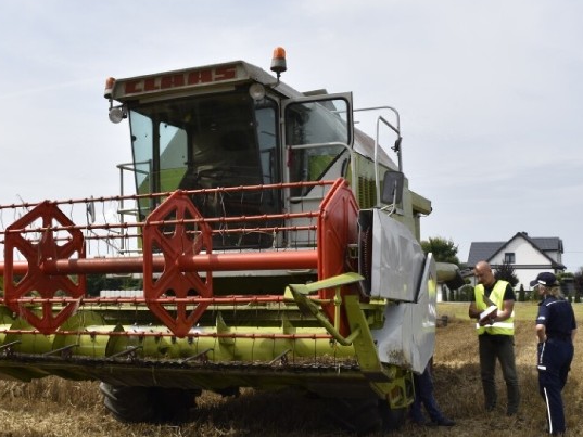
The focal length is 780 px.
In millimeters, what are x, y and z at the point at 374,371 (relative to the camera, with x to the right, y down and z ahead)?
(434, 806, 4074)

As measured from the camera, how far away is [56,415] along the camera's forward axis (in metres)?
6.43

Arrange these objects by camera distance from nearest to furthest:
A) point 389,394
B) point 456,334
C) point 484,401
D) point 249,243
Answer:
point 389,394, point 249,243, point 484,401, point 456,334

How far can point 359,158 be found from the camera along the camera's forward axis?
20.2 feet

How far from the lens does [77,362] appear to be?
4585 millimetres

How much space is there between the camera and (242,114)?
5684mm

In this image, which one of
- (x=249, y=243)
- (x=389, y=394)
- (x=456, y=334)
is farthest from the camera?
(x=456, y=334)

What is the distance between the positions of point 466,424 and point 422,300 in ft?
4.48

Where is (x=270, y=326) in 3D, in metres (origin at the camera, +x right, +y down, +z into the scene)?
(-0.14, 0.72, 5.13)

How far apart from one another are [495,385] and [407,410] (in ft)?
4.09

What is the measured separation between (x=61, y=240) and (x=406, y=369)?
7.61 feet

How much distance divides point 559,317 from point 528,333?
418 inches

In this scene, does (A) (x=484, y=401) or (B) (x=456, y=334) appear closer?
(A) (x=484, y=401)

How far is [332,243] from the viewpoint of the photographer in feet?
13.1

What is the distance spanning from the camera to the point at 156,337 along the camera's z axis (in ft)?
15.8

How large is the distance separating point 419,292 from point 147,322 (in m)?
2.00

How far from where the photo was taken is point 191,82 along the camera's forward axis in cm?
560

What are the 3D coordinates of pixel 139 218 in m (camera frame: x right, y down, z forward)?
(-1.17, 0.00, 5.96)

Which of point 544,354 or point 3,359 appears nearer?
point 3,359

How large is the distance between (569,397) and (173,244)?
4.11 metres

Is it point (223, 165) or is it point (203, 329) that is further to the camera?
point (223, 165)

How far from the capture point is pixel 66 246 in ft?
16.5

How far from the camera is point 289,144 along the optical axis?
19.0 ft
